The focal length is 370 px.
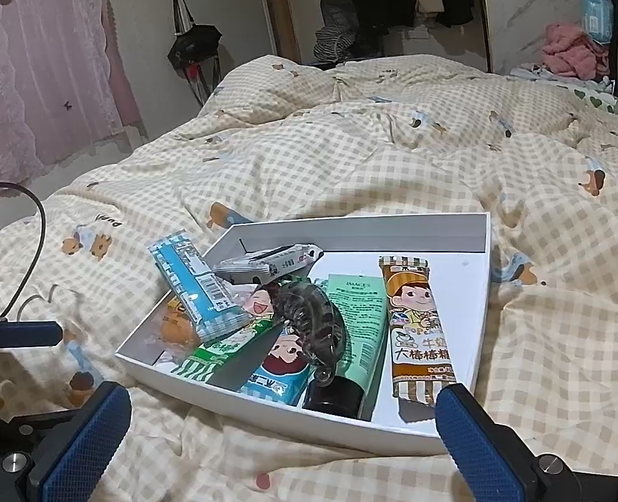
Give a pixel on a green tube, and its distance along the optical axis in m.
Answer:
(358, 323), 0.235 m

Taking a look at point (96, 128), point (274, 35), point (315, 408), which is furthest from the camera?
point (274, 35)

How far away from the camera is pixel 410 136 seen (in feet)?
1.818

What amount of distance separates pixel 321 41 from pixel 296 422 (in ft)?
7.986

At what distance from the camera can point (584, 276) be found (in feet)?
0.686

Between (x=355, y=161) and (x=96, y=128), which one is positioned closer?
(x=355, y=161)

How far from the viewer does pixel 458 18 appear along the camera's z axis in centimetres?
167.1

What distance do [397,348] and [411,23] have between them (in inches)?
101.42

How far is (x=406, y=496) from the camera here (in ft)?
0.433

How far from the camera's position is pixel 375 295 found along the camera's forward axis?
0.265 meters

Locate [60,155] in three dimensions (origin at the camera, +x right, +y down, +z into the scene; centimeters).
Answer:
(-110.3, -45.9, 134.1)

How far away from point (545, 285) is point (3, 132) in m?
1.737

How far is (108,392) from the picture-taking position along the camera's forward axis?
0.279 feet

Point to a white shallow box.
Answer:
(479, 240)

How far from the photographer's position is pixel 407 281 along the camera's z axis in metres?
0.261

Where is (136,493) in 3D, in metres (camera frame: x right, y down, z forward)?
(-0.109, 0.156, 0.180)

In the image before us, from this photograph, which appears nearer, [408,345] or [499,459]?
[499,459]

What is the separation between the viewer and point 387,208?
1.149ft

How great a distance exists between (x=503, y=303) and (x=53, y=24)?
6.104 feet

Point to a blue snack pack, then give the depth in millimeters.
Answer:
(197,288), 280 millimeters

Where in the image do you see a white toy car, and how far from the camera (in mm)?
(271, 261), 300 mm

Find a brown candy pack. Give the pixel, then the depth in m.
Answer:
[417,329], 0.224 m
